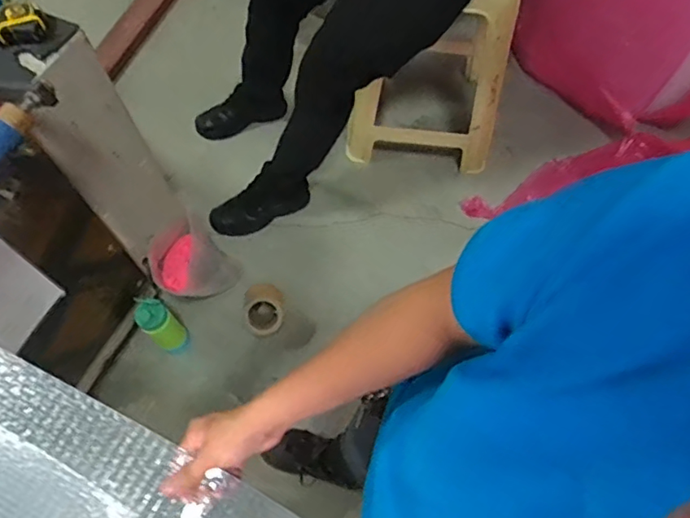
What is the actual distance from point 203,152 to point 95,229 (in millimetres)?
663

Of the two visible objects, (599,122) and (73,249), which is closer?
(73,249)

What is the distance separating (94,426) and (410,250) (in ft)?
3.52

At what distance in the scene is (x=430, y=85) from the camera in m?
1.83

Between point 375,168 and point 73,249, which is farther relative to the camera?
point 375,168

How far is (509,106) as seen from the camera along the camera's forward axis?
5.270 feet

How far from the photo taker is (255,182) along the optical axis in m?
1.51

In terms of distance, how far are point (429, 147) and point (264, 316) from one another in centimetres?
69.5

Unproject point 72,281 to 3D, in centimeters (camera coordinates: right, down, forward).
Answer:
(-50.7, 4.2, 101.2)

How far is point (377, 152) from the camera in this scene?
1.66 m

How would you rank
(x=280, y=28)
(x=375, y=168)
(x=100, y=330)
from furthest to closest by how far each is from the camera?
(x=375, y=168) > (x=280, y=28) > (x=100, y=330)

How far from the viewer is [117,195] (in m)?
1.08

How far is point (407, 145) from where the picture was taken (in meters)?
1.61

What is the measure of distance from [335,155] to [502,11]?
62.9 cm

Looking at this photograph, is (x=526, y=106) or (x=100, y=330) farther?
(x=526, y=106)

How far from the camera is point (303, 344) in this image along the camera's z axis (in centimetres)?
141.4

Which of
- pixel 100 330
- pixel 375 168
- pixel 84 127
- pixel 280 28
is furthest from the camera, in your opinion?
pixel 375 168

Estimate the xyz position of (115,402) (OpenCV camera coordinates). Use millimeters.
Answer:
(-521, 327, 1240)

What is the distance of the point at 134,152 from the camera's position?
3.577 ft

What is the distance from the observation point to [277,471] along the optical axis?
4.126ft

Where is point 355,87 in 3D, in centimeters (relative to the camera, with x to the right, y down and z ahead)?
(2.3, -39.3, 124.9)

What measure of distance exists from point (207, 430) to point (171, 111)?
1.34m

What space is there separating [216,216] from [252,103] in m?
0.41
